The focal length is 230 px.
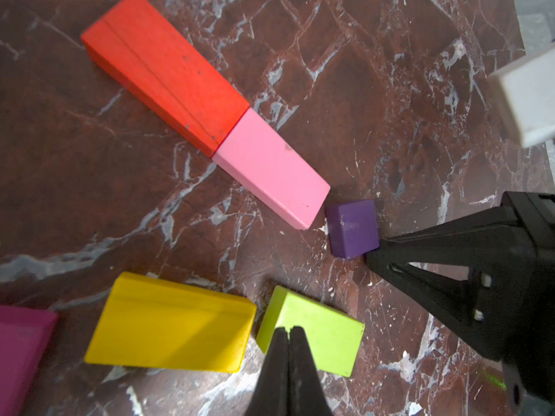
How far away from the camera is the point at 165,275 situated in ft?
0.363

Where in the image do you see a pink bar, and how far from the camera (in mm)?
(272, 169), 119 mm

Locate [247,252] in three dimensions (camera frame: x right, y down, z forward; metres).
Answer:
(-0.016, 0.023, 0.127)

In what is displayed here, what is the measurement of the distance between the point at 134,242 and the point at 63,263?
24 millimetres

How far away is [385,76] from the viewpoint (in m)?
0.179

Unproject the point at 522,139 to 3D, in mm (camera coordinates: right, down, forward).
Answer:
(94, -25, 85)

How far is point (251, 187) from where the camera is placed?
0.120m

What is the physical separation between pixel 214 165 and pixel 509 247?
0.468 ft

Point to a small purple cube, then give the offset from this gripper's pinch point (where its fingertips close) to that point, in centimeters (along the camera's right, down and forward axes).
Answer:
(352,228), offset (4.1, -3.8, 4.5)

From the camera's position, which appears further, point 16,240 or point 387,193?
point 387,193

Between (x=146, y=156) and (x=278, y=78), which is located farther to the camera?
(x=278, y=78)

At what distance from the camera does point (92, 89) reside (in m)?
0.101

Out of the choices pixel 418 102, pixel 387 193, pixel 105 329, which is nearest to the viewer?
pixel 105 329

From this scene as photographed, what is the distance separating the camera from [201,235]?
0.386 ft

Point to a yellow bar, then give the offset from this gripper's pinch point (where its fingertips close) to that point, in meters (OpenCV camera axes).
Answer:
(170, 323), offset (-0.049, -0.006, 0.003)

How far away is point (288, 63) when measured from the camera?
0.142 metres

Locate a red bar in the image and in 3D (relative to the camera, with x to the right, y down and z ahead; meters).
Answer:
(163, 72), at (-0.047, -0.053, 0.099)

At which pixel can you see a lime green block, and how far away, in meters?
(322, 335), 0.128 meters

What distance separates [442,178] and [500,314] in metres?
0.132

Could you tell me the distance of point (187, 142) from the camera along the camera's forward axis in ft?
0.381

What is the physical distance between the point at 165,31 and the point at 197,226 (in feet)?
0.263

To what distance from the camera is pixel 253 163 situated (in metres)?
0.114
